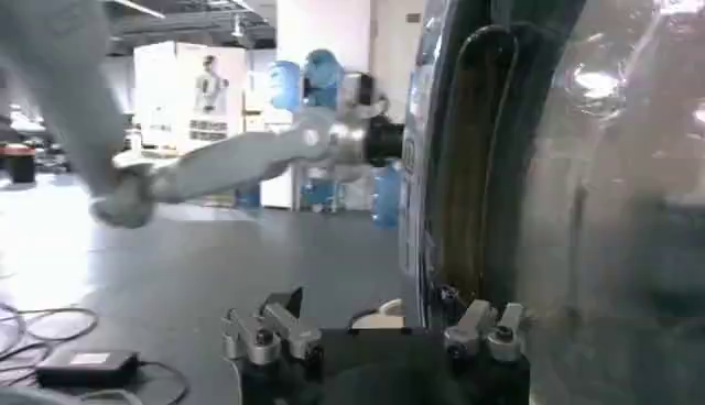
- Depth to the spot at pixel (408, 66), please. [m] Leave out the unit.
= 3.28
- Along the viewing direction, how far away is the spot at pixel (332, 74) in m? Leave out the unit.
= 3.18
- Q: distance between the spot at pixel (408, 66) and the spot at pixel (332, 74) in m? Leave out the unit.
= 0.69
